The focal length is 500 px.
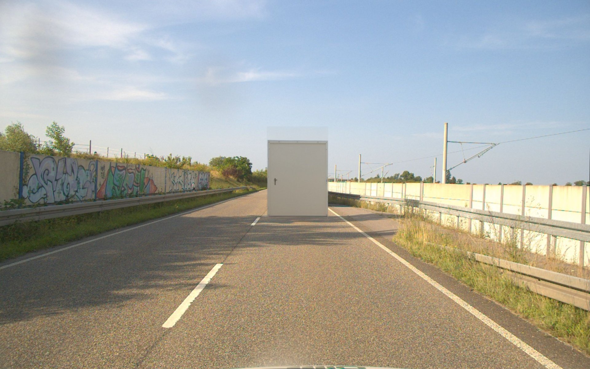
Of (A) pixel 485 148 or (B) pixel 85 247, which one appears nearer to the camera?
(B) pixel 85 247

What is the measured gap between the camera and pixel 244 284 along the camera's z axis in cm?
730

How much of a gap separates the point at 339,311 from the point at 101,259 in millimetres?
5494

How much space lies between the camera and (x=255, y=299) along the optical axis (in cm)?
637

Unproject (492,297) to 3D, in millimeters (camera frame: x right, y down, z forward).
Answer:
(2557, 1463, 6587)

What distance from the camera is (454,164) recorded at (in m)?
38.6

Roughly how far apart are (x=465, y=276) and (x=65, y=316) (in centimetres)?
563

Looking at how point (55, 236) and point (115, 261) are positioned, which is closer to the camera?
point (115, 261)

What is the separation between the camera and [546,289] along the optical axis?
605 cm

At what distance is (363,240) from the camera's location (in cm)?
1262

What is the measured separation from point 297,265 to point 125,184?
18.4 m

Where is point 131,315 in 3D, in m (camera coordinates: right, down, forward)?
(-1.91, 1.44, 5.61)

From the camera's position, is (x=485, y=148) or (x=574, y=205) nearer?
(x=574, y=205)

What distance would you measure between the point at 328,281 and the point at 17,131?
31848 mm

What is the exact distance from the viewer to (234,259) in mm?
9533

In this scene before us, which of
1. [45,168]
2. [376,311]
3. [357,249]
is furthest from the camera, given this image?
[45,168]

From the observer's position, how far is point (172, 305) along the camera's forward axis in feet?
19.7

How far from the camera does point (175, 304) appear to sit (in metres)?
6.06

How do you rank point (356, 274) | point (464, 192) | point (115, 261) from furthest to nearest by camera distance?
point (464, 192) → point (115, 261) → point (356, 274)

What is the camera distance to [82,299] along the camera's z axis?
6.27 metres

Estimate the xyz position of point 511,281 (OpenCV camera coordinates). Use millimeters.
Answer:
(2848, 1279, 6670)

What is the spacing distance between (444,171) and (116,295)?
1369 inches

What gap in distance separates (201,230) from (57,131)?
14.7m
